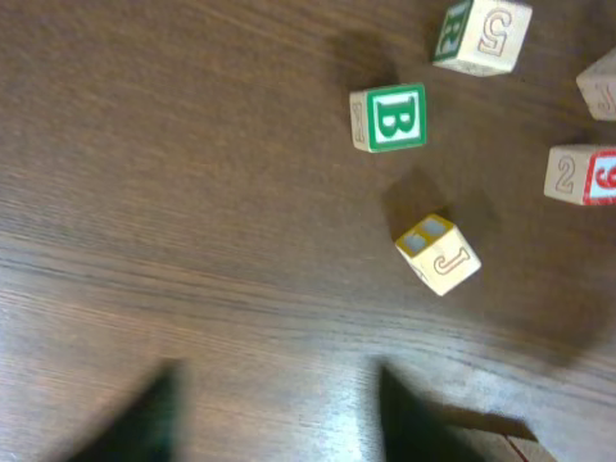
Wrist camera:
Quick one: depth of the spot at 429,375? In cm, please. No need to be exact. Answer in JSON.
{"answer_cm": 29}
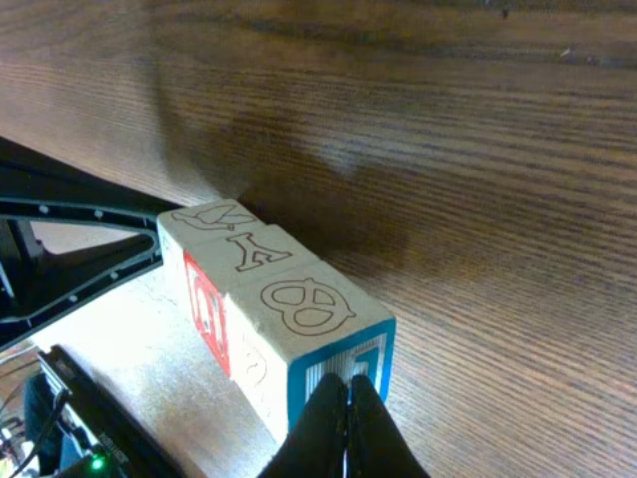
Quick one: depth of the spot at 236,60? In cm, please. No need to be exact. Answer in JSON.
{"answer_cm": 14}
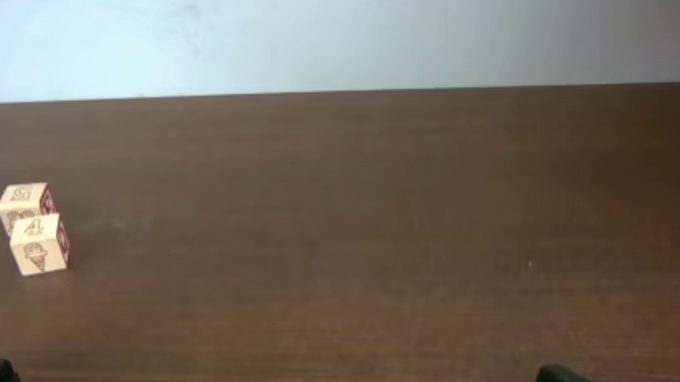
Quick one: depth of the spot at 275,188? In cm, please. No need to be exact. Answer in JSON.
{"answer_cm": 45}
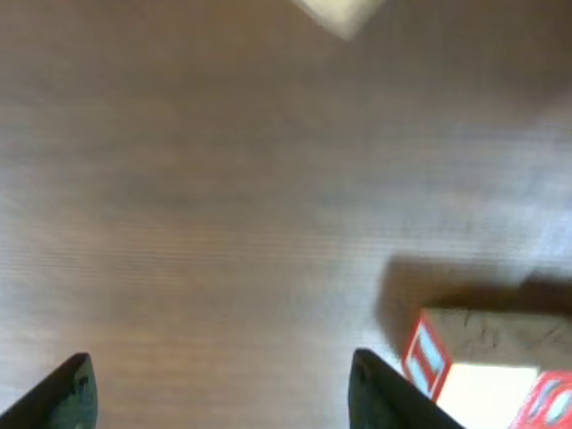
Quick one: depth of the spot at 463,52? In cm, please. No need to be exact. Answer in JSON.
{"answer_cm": 16}
